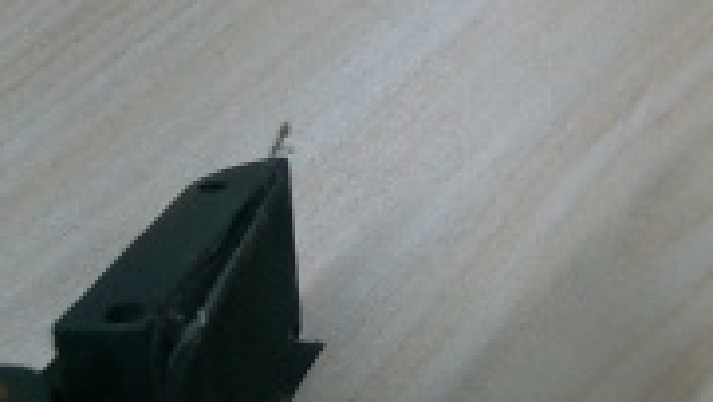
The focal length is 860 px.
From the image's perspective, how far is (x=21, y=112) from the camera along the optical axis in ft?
0.426

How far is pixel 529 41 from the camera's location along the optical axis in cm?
13.5

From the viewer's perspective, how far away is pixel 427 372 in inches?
4.57

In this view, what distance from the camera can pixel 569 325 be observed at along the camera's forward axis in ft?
0.388

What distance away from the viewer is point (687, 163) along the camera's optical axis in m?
0.127

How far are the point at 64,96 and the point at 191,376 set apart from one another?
7.3 centimetres

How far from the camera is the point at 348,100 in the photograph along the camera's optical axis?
0.131 meters

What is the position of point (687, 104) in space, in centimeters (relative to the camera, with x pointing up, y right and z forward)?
(1.5, 5.3, 13.1)

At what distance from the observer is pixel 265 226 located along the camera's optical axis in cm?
8.6

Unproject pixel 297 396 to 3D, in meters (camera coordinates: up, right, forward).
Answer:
(-0.025, -0.007, 0.115)

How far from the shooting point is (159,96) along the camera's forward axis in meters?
0.131

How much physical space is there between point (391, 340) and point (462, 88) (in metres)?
0.040

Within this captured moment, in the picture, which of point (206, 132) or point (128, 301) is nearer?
point (128, 301)

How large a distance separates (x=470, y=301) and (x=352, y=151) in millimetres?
28

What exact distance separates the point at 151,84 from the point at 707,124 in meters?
0.085

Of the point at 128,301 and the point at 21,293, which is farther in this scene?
the point at 21,293

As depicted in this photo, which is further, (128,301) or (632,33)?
(632,33)

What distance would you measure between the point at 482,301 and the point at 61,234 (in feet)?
0.188

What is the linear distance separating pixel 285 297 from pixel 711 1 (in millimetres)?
93

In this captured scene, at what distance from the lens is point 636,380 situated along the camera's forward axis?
0.379ft

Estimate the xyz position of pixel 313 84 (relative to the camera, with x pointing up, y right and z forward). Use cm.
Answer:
(1.8, -0.6, 13.2)
